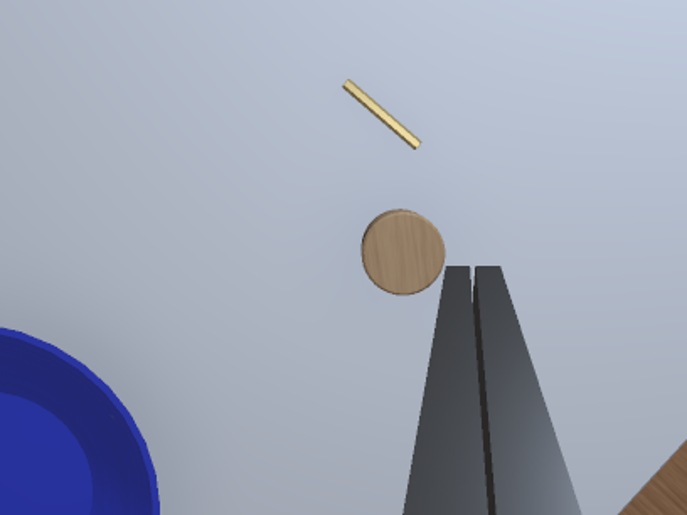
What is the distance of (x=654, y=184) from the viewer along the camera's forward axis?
31.4 centimetres

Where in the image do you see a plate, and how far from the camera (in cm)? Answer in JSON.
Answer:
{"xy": [2, 487], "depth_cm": 33.2}

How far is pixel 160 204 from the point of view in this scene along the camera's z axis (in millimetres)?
321

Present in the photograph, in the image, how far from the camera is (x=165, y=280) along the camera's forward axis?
32.4cm

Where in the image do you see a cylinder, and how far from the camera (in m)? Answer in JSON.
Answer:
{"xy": [403, 253], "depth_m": 0.289}

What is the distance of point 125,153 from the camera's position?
0.319 m

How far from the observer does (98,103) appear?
0.317m

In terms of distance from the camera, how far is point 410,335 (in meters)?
0.325

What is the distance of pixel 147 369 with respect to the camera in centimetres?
32.9

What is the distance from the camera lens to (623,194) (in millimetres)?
315

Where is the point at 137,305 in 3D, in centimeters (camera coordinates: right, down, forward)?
(-9.0, 2.1, 32.6)
